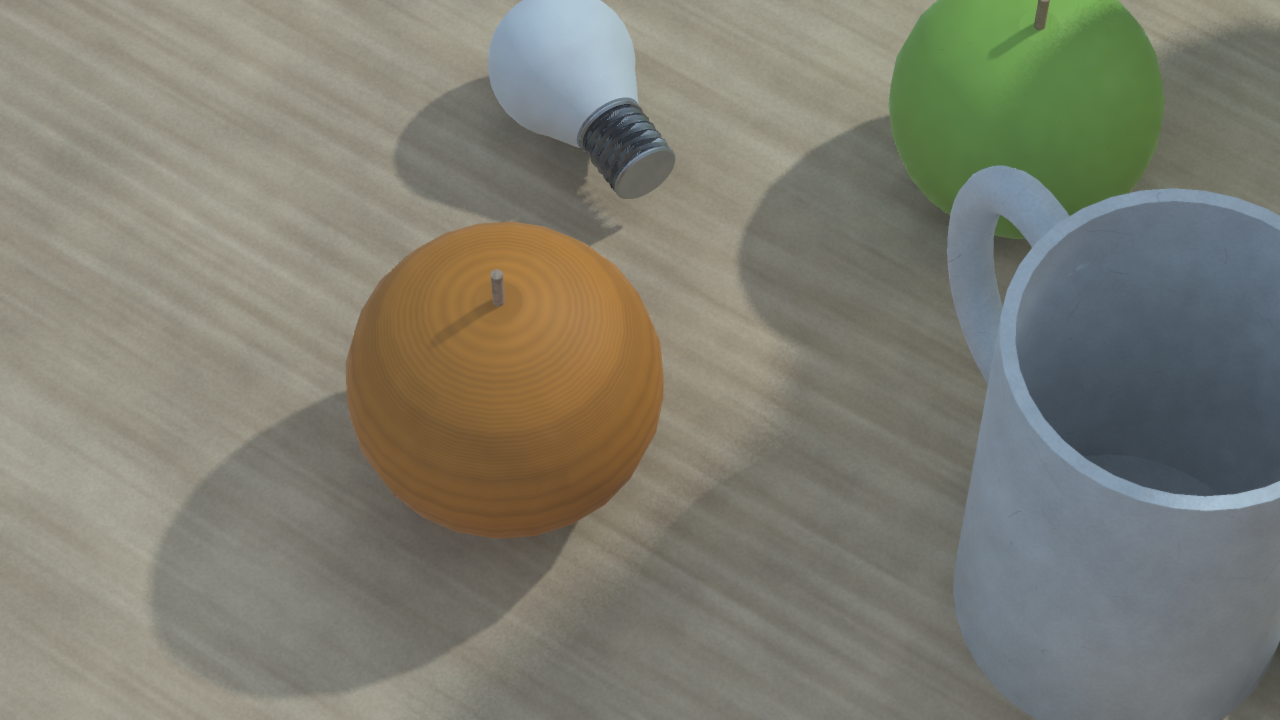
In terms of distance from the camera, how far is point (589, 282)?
0.64m

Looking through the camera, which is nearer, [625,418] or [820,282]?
[625,418]

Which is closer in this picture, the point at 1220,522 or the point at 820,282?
the point at 1220,522

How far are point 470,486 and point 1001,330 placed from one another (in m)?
0.12

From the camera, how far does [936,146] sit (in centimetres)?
67.7

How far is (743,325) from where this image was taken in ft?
2.29

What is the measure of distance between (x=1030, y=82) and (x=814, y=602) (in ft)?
0.40

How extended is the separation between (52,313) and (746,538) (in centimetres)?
16.9

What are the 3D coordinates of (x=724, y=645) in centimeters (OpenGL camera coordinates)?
(1.8, -6.2, -65.6)

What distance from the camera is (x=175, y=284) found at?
2.311 ft

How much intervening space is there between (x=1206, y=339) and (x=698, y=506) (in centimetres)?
11.9

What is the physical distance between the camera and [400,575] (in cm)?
66.5

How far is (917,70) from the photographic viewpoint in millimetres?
680

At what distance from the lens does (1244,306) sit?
61.3cm

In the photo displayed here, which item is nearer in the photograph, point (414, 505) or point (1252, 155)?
point (414, 505)

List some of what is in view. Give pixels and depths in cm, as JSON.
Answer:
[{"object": "mug", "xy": [1147, 403], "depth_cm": 65.6}]

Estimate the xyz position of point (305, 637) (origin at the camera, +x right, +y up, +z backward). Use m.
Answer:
(-0.072, -0.060, -0.657)

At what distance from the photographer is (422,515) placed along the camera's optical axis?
0.65 m
